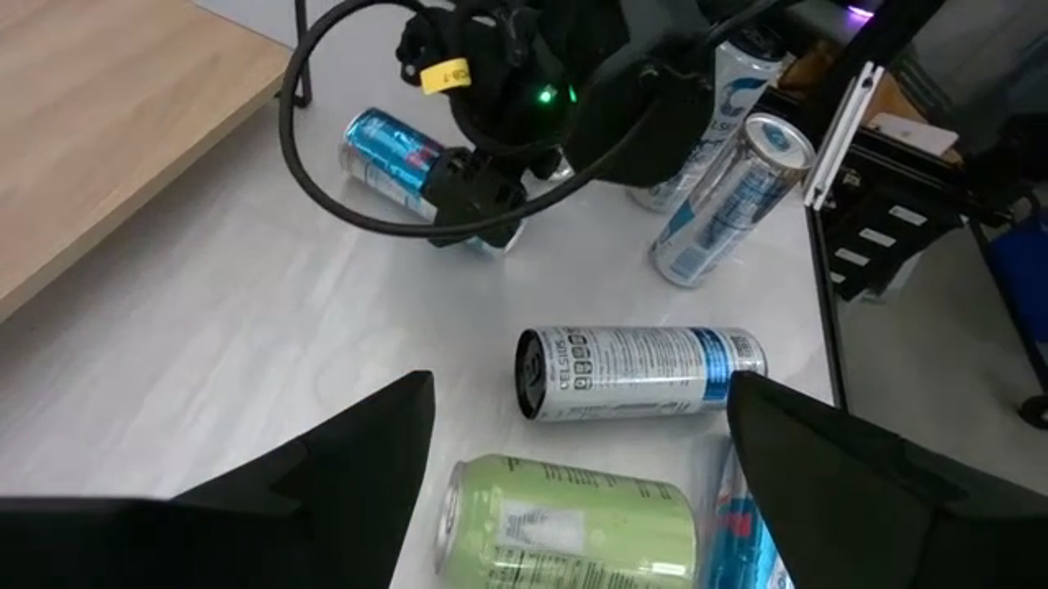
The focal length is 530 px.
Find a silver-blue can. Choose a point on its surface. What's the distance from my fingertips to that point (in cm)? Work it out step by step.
Where the fingertips would meet: at (578, 393), depth: about 11.0 cm
Silver-blue can: at (762, 164), depth: about 34.4 cm
Ahead = object depth - fingertip depth = 34.4 - 11.0 = 23.4 cm
Right of the fingertips: about 14.2 cm
Down from the fingertips: about -10.8 cm
Distance = sqrt(ahead^2 + right^2 + down^2) = sqrt(23.4^2 + 14.2^2 + (-10.8)^2) = 29.4 cm
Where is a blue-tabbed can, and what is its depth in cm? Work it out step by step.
Pixel: (387, 154)
Opposite edges: (379, 192), (415, 130)
Span in the image = sqrt((415 - 379)^2 + (192 - 130)^2) = 72 px
Physical span: about 5.3 cm
Distance = focal length * physical span / span in the image = 530 * 5.3 / 72 = 39.0 cm
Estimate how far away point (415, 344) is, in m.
0.347
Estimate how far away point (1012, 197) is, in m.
0.634
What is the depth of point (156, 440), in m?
0.274
